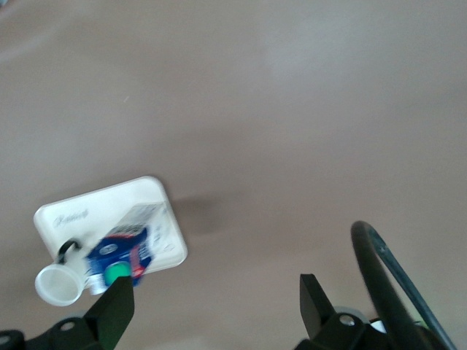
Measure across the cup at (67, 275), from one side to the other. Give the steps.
Real size ≈ 8.3 cm
Edges: (52, 263), (83, 289)
Apparent size = sqrt((83 - 52)^2 + (289 - 263)^2) = 40 px
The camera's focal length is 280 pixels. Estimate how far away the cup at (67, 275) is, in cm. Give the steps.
Distance = focal length * real size / apparent size = 280 * 8.3 / 40 = 58.1 cm
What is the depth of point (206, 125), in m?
0.57
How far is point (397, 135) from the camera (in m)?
0.56
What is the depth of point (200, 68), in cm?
54.4
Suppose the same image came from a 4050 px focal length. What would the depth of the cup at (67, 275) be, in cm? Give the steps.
Distance = focal length * real size / apparent size = 4050 * 8.3 / 40 = 840.4 cm
